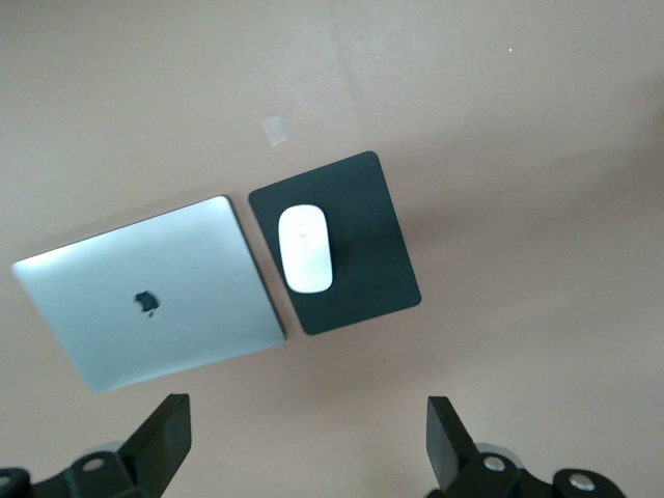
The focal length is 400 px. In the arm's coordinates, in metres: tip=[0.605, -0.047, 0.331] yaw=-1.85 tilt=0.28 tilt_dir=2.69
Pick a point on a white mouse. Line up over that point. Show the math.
White mouse: pixel (303, 227)
Going straight down, the gripper lands at: (340, 202)
Gap right in the picture ≈ -0.044 m
Gap up in the picture ≈ -0.026 m
Picture right, in the arm's axes = (cos(yaw), sin(yaw)) = (cos(-1.85), sin(-1.85)) = (-0.276, -0.961)
Picture up, in the arm's axes = (-sin(yaw), cos(yaw)) = (0.961, -0.276)
Move = gap right · picture right + gap up · picture up = -0.044 · (-0.276, -0.961) + (-0.026) · (0.961, -0.276) = (-0.013, 0.049) m
Goal = tip + move = (0.605, -0.047) + (-0.013, 0.049) = (0.592, 0.002) m
Distance to move = √((-0.013)² + 0.049²) = 0.051 m
Lined up before the move (within 0.02 m)? 0.051 ≥ 0.02, so no
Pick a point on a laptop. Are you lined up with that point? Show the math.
Laptop: pixel (158, 296)
Going straight down, the gripper lands at: (340, 202)
Gap right in the picture ≈ -0.239 m
Gap up in the picture ≈ -0.120 m
Picture right, in the arm's axes = (cos(yaw), sin(yaw)) = (cos(-1.85), sin(-1.85)) = (-0.276, -0.961)
Picture up, in the arm's axes = (-sin(yaw), cos(yaw)) = (0.961, -0.276)
Move = gap right · picture right + gap up · picture up = -0.239 · (-0.276, -0.961) + (-0.120) · (0.961, -0.276) = (-0.049, 0.263) m
Goal = tip + move = (0.605, -0.047) + (-0.049, 0.263) = (0.556, 0.216) m
Distance to move = √((-0.049)² + 0.263²) = 0.268 m
Lined up (within 0.02 m)? 0.268 ≥ 0.02, so no
